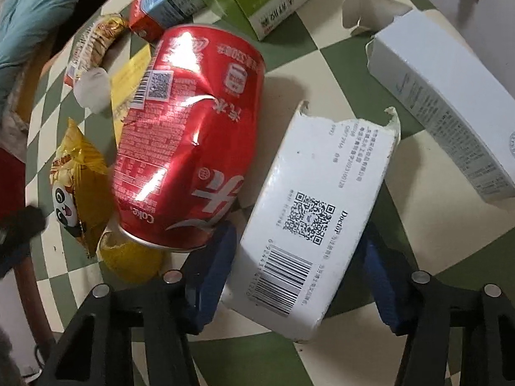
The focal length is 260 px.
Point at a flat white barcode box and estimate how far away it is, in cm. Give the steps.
Location: (319, 211)
Opposite edges: (260, 191), (362, 234)
Size in the image = √((362 − 260)² + (234 − 191)²) = 111 px
Actual size ≈ 4.2 cm
Depth = focal length × actual size / size in the image = 260 × 4.2 / 111 = 9.8 cm
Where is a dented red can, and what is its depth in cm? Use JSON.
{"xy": [189, 135], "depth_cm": 9.9}
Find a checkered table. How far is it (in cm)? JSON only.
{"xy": [407, 135], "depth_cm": 12.8}
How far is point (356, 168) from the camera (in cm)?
9.6
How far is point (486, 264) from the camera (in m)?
0.103
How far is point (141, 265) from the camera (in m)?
0.129
